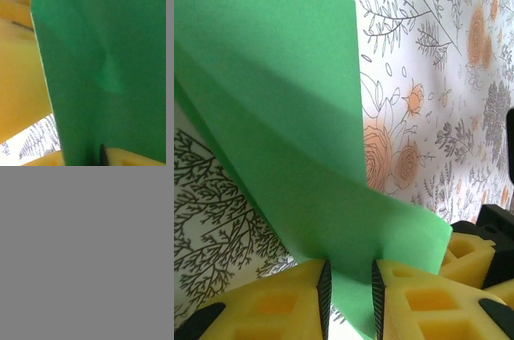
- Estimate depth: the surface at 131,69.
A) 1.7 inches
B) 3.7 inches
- B) 3.7 inches
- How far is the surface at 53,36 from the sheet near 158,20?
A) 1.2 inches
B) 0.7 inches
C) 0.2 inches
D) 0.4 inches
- A) 1.2 inches
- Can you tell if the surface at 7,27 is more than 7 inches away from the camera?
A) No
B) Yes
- A) No
